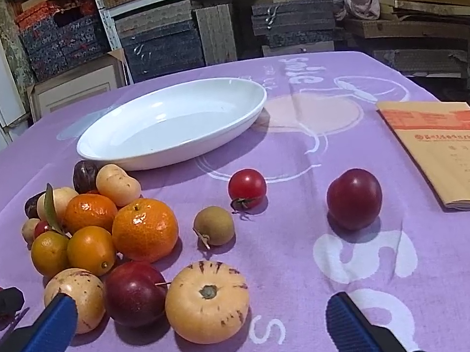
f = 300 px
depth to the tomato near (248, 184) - 0.229 m.
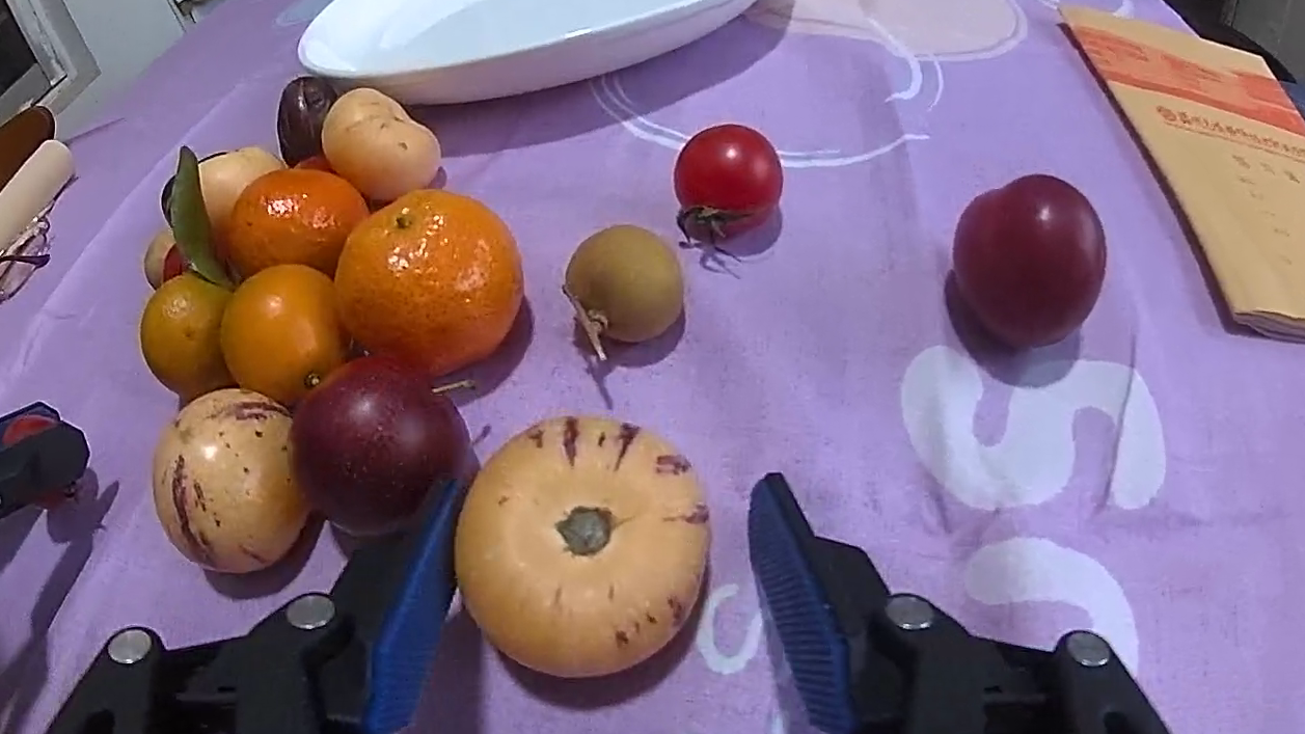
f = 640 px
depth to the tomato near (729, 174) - 0.163 m.
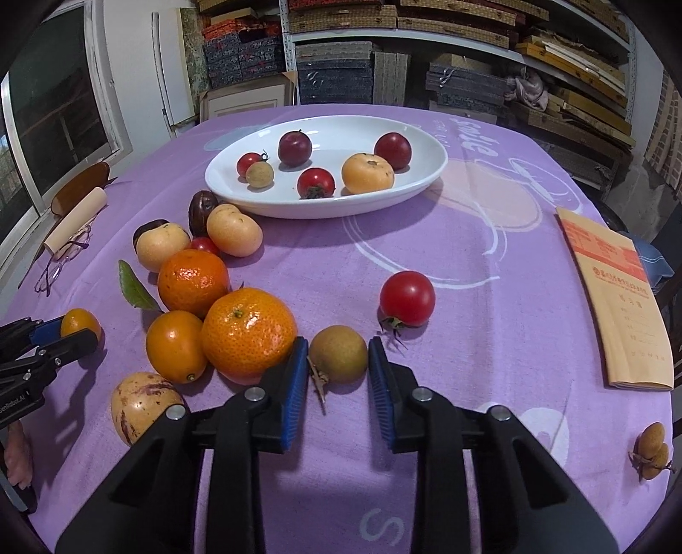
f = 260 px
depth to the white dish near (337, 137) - 0.328 m.
